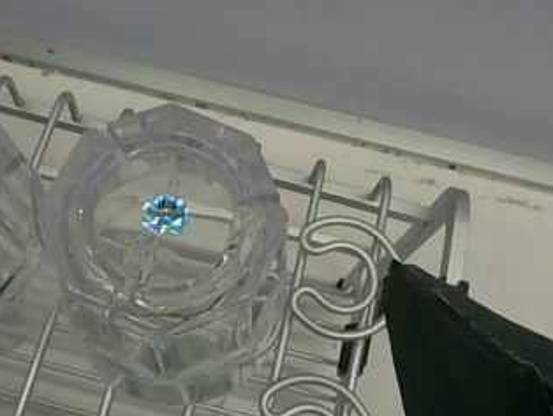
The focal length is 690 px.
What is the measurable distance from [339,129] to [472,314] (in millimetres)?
481

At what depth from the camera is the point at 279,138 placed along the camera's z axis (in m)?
0.57

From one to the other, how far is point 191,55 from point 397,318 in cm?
46.7

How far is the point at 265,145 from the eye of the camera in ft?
1.85

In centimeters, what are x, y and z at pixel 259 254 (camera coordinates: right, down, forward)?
(-0.5, 1.3, 19.9)

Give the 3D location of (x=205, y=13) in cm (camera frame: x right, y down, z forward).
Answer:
(-5.5, -14.8, 51.9)

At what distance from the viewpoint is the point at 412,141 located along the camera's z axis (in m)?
0.59

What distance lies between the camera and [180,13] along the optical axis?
52.5 cm

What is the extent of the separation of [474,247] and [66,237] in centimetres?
41.7

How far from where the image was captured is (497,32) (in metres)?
0.47

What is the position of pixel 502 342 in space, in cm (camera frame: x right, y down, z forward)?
(3.2, 1.9, 10.0)

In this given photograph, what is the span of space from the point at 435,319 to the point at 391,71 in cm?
44.2

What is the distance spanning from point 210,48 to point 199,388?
1.208 feet

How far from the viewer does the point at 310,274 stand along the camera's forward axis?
523 mm

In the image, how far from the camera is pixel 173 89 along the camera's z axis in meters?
0.59

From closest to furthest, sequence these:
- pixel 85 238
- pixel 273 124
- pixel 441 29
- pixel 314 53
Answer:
pixel 85 238 < pixel 441 29 < pixel 314 53 < pixel 273 124

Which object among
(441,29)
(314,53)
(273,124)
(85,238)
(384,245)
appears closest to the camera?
(85,238)

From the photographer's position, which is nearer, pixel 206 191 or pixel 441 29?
pixel 206 191

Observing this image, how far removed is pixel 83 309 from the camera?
190mm

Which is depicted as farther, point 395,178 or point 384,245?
point 395,178

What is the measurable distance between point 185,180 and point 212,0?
33.6 centimetres

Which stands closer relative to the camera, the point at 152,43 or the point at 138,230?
the point at 138,230

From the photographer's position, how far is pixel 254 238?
7.82 inches
